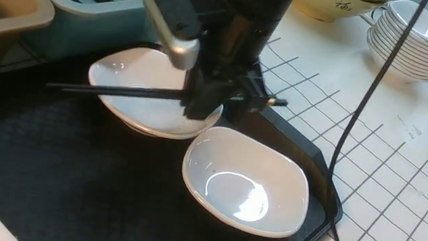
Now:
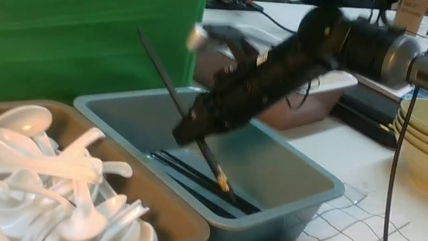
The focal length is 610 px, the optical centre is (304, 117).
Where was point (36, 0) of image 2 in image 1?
out of view
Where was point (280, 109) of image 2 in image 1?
out of view
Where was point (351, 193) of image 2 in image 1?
hidden
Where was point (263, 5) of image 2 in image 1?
out of view
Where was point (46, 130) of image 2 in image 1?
out of view
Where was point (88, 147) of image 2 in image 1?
out of view
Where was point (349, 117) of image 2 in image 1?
out of view
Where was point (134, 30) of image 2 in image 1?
out of view
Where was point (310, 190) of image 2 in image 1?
out of view
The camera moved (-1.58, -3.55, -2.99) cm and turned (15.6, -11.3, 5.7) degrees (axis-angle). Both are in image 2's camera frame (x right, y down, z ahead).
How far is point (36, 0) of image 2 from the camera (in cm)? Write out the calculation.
In image 1: out of view, so can't triangulate
Depth ~ 69.7 cm
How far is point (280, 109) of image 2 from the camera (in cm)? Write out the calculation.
In image 1: out of view, so can't triangulate
Depth ~ 108.2 cm
